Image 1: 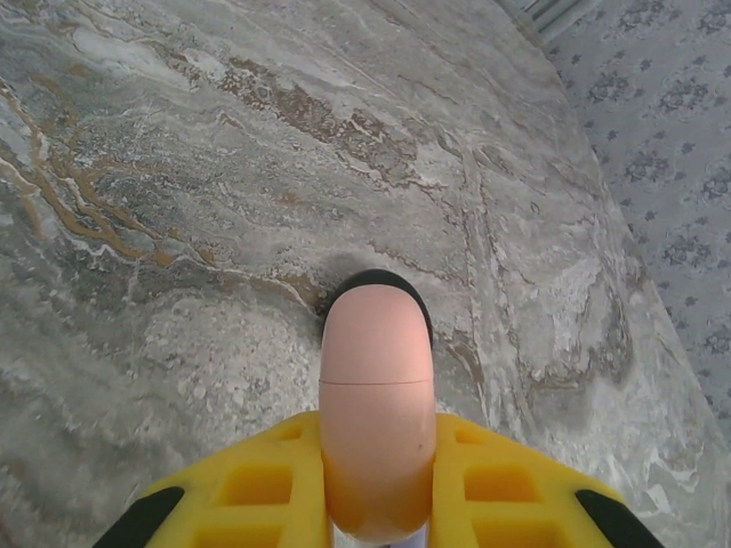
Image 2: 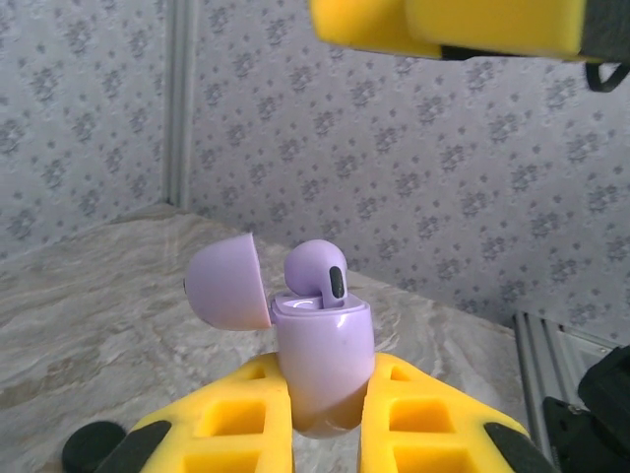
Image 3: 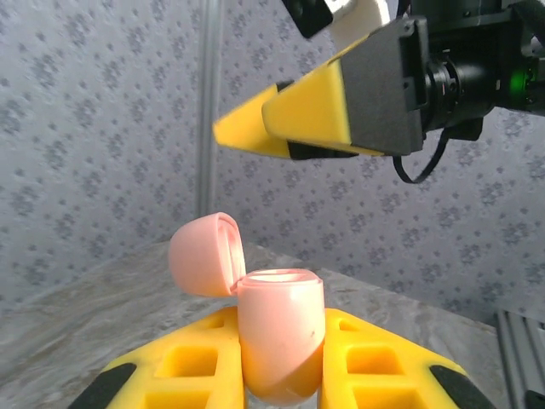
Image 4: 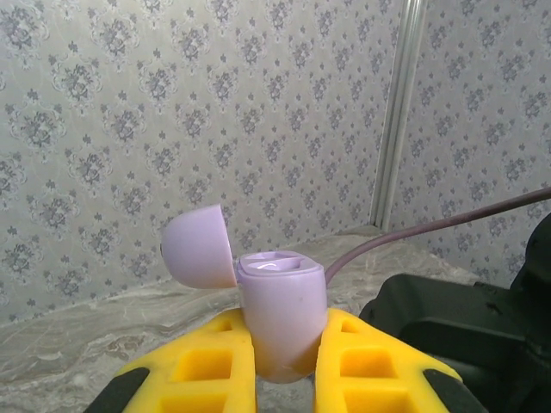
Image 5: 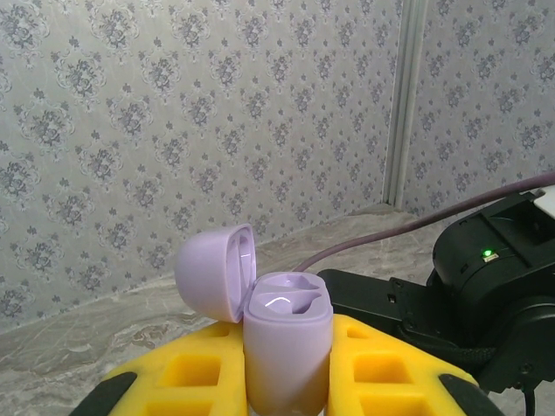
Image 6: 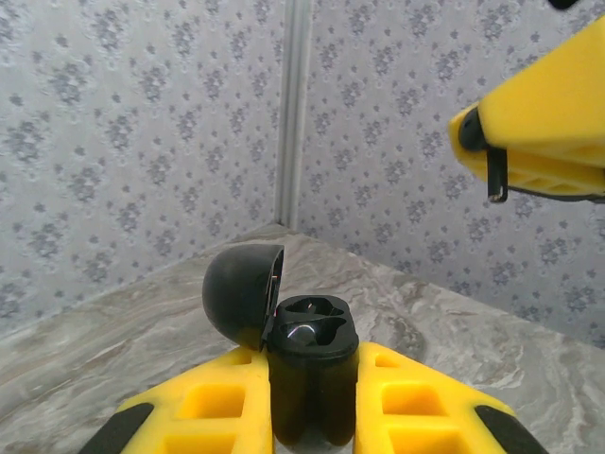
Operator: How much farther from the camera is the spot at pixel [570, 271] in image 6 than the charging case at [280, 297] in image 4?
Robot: 515 mm
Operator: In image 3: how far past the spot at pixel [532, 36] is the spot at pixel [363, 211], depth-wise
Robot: 523 mm
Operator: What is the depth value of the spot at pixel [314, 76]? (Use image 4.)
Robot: 725 mm
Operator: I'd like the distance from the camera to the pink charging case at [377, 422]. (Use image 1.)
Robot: 70 mm
